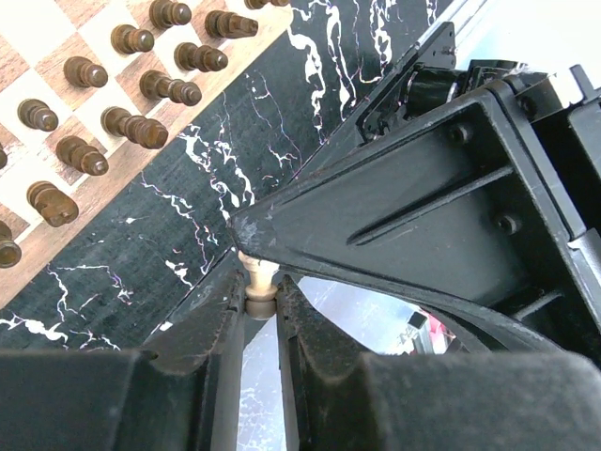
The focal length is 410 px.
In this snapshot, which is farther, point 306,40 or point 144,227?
point 306,40

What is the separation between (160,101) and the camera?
0.252m

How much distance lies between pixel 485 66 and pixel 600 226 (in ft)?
1.180

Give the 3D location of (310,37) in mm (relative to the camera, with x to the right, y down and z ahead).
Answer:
(8, -167, 363)

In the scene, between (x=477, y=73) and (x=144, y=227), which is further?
(x=477, y=73)

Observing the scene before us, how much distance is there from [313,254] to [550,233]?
6.5cm

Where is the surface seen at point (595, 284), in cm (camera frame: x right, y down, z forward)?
(8.2, 1.6, 11.9)

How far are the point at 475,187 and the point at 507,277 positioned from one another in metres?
0.032

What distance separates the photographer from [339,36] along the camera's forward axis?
0.390 metres

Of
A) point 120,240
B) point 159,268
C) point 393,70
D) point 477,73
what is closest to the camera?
point 120,240

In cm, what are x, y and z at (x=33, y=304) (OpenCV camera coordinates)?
(-18.1, 5.4, 25.8)

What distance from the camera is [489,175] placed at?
0.118 metres

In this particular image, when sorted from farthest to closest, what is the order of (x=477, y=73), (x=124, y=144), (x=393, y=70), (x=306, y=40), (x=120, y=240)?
(x=393, y=70) > (x=477, y=73) > (x=306, y=40) > (x=120, y=240) > (x=124, y=144)

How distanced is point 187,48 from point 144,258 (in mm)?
161

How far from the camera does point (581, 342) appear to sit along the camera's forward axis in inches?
4.83

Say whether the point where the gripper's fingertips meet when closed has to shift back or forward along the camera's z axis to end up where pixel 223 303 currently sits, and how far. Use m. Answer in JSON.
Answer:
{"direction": "back", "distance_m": 0.045}

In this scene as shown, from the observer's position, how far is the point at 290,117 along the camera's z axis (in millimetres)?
379

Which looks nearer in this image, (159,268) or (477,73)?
(159,268)

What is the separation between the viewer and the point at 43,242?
0.744 ft

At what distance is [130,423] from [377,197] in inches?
4.00

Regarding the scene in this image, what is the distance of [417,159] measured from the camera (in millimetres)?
125

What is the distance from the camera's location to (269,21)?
0.293 metres

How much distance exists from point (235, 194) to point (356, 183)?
0.821ft

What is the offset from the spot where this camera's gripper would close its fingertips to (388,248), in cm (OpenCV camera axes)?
(4.1, -1.2, -2.4)

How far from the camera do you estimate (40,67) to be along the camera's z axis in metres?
0.196

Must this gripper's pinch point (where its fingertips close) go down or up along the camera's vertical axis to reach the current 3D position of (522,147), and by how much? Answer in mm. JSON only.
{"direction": "up", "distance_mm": 40}

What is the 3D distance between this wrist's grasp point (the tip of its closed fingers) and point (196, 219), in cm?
20.4
